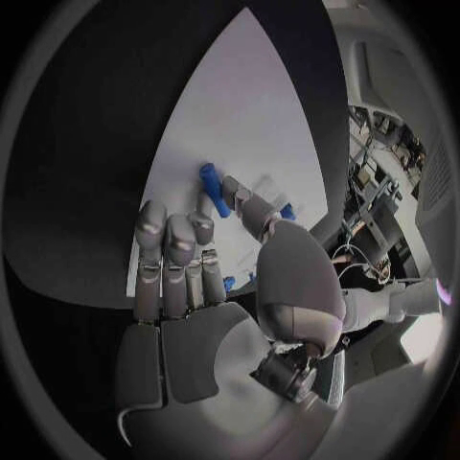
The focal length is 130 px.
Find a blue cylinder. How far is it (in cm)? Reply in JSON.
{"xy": [210, 177], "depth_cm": 10.8}
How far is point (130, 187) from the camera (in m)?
0.101
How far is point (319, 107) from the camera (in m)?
0.094
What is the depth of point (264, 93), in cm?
7.9
